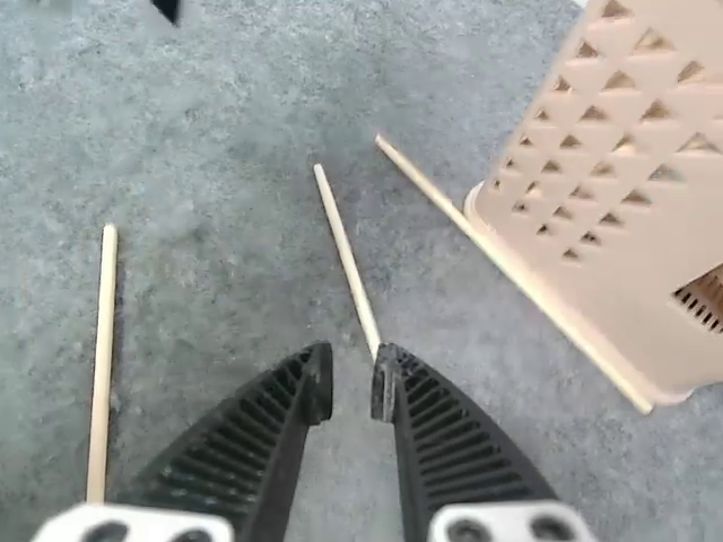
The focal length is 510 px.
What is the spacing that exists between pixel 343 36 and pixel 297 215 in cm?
13.2

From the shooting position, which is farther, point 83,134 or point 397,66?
point 397,66

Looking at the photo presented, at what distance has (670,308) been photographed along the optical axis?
7.96 inches

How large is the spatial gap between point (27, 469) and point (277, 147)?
0.180m

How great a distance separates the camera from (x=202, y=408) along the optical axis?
0.687 ft

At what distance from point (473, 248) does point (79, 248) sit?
0.614 feet

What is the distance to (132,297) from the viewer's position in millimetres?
225

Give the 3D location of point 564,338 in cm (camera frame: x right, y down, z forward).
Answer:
(9.3, 3.3, 25.0)

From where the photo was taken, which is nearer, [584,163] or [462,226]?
[584,163]

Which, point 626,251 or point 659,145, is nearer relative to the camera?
point 659,145

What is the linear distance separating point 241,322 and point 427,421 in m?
0.144

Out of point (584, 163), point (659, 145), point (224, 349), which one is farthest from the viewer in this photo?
point (224, 349)

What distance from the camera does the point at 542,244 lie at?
0.781ft

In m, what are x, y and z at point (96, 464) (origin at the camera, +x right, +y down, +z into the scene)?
(-0.106, 0.074, 0.195)

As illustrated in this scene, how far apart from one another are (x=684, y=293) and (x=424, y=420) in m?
0.150

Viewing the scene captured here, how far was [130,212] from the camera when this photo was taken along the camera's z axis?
0.242 meters

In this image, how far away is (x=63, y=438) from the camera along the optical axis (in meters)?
0.197

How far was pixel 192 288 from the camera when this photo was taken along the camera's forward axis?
231 mm

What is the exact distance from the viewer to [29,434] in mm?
196

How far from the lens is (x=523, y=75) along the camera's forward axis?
327mm

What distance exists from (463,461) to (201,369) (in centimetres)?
15.5

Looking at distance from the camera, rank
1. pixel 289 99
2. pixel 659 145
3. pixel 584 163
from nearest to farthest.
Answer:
pixel 659 145 → pixel 584 163 → pixel 289 99

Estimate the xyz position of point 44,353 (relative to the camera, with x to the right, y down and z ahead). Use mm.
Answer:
(-135, 34, 209)
